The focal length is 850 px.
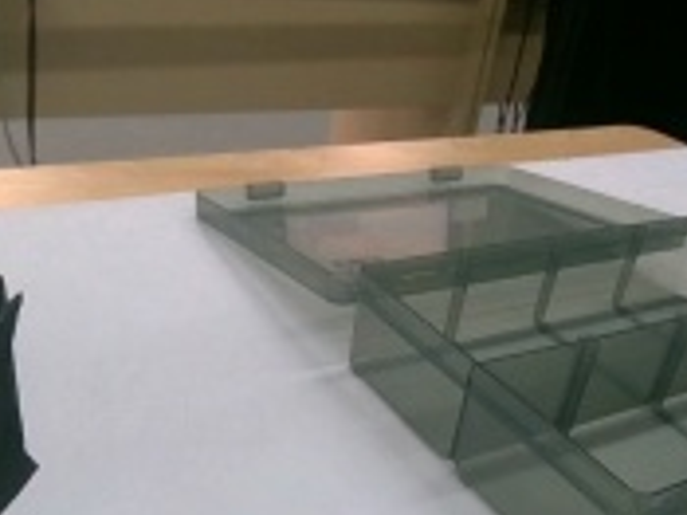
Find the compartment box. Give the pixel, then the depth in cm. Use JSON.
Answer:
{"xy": [575, 395], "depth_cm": 29.0}

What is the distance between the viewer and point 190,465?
0.831 ft

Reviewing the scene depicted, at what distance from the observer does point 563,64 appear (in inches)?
51.22

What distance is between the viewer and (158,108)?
1.596 metres

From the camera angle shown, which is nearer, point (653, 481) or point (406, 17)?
point (653, 481)

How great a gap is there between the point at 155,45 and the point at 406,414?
137.4 centimetres

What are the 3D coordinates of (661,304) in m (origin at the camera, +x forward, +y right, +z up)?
(0.400, 0.147, -0.022)

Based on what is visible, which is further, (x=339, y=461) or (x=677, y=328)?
(x=677, y=328)

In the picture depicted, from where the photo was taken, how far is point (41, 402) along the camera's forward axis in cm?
26.9

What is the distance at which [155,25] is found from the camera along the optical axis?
1.523 meters

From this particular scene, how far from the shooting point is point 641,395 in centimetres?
31.3

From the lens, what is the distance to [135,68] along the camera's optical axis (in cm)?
154.6

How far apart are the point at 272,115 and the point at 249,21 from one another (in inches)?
7.55

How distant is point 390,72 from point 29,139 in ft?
2.340

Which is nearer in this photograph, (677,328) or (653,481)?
(653,481)

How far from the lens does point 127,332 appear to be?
1.030ft

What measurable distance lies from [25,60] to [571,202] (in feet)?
4.062

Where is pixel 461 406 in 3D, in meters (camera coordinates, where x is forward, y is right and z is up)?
(0.256, 0.035, -0.045)
